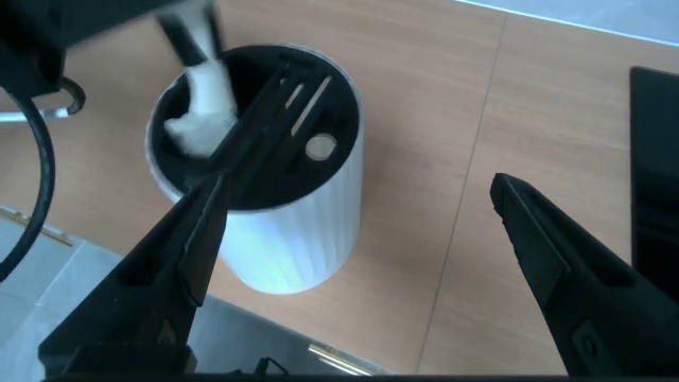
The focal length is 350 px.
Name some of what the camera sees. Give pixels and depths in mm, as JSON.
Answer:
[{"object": "holder", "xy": [277, 228], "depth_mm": 241}]

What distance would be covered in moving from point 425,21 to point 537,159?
0.317 m

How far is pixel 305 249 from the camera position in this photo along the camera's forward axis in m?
0.291

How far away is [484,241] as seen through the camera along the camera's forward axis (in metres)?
0.404

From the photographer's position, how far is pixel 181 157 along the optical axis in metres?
0.246

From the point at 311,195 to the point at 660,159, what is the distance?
0.496 m

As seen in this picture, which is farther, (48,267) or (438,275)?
(48,267)

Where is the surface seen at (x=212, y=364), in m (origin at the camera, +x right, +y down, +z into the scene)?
(-0.387, 0.542, 1.078)

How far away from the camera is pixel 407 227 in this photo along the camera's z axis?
41.5cm

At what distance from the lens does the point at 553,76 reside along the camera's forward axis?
54.0 centimetres

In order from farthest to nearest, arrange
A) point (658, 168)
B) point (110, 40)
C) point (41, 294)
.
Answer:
1. point (41, 294)
2. point (110, 40)
3. point (658, 168)

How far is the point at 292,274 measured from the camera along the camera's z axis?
326 mm

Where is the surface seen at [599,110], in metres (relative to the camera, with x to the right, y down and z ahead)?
(0.387, -0.118, 0.504)

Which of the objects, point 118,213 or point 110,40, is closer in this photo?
point 118,213

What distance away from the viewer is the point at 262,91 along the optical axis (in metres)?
0.268

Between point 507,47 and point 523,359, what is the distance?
47.3cm

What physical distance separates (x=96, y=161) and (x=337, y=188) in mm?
411

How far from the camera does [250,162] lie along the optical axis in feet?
0.775
